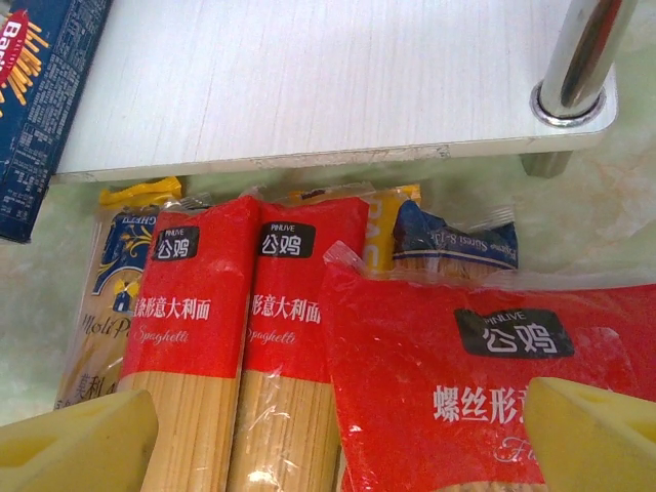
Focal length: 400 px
Suppose a toy car drives from the wide red bag located at 434,363 straight to the photo's left side. Does it have to cross the middle of the photo? Format: JSON Answer: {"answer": "yes"}
From the camera's view, to which side is the blue-topped packet located at 432,246 displaced from the gripper, right or left? Format: JSON Answer: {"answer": "right"}
